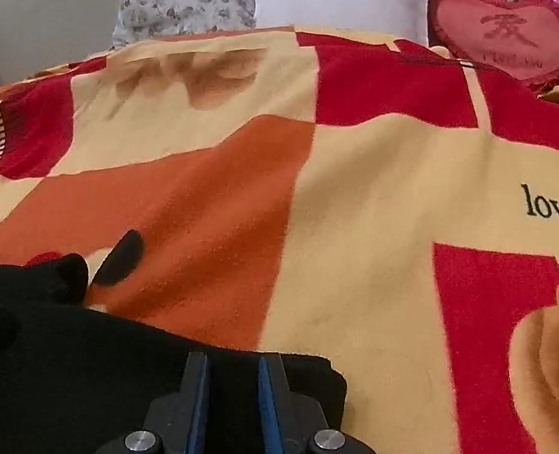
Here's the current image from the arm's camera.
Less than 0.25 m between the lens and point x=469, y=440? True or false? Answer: True
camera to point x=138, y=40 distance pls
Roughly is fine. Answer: Approximately 91 cm
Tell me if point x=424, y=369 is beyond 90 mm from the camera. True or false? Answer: True
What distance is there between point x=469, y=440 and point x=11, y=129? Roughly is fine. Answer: Approximately 50 cm
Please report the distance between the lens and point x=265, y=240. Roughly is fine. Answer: Approximately 19 cm
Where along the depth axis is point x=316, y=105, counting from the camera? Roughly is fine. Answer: Approximately 27 cm
